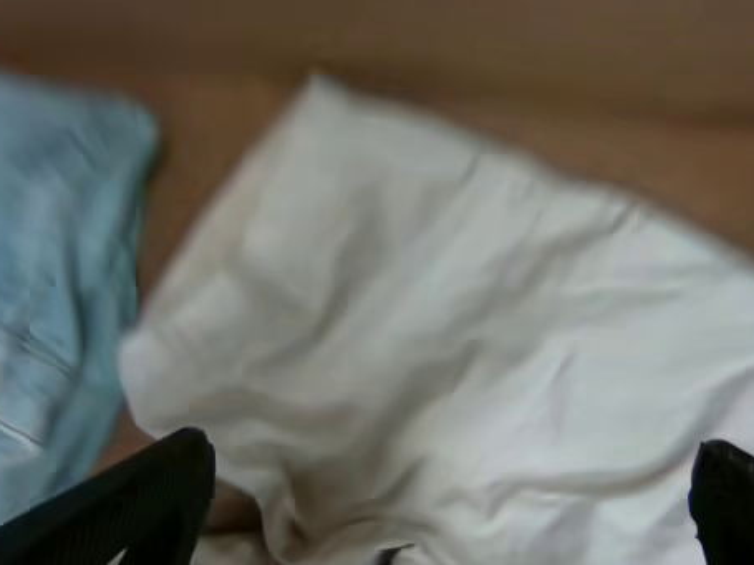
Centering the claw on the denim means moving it 23.1 centimetres to the left and 0.1 centimetres up.
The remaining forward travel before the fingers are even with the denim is 22.3 centimetres.
